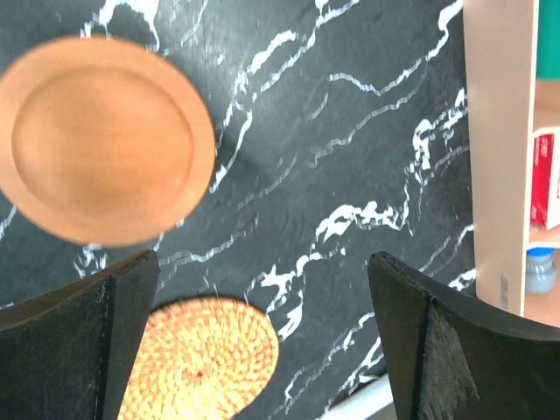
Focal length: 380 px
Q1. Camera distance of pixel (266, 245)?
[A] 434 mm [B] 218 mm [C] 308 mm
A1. B

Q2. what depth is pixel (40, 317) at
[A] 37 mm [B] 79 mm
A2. B

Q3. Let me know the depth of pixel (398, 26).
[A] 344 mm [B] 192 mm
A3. B

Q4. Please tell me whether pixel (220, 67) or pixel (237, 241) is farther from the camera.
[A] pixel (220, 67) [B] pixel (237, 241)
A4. B

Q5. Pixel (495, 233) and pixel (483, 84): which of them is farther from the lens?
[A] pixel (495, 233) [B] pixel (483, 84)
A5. A

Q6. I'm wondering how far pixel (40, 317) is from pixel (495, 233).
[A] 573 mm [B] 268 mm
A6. B

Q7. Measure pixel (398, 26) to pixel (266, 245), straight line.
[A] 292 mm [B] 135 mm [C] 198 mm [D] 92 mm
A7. B

